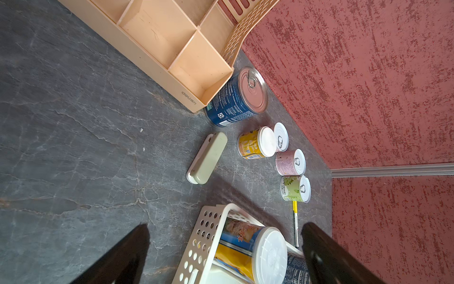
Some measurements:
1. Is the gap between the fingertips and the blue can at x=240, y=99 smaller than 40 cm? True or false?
True.
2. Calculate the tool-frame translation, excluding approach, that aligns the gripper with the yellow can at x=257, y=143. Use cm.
7.2 cm right / 7.7 cm down.
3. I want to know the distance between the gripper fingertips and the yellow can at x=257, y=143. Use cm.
27.3 cm.
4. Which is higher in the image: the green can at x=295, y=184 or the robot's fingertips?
The green can at x=295, y=184.
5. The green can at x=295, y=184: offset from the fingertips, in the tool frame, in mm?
208 mm right / 234 mm down / 303 mm forward.
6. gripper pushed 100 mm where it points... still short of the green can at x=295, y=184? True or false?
True.
